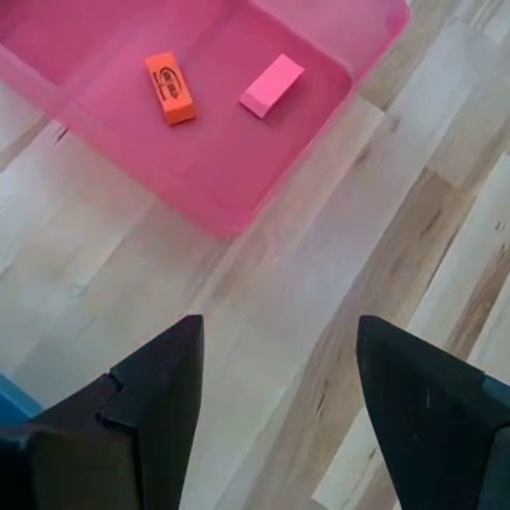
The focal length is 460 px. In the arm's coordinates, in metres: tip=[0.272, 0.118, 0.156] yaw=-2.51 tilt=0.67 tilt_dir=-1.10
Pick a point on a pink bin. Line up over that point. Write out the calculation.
Pink bin: at (214, 142)
Going straight down, the gripper lands at: (229, 379)
Offset right in the image ≈ -0.012 m
Offset up in the image ≈ 0.158 m
Image right, in the arm's axes = (cos(yaw), sin(yaw)) = (cos(-2.51), sin(-2.51)) = (-0.807, -0.590)
Image up, in the arm's axes = (-sin(yaw), cos(yaw)) = (0.590, -0.807)
Move = offset right × image right + offset up × image up = -0.012 × (-0.807, -0.590) + 0.158 × (0.590, -0.807) = (0.103, -0.120) m
Goal = tip + move = (0.272, 0.118) + (0.103, -0.120) = (0.375, -0.002) m
Length of the move = √(0.103² + (-0.120)²) = 0.158 m
Lined up before moving (within 0.02 m)? 0.158 ≥ 0.02, so no
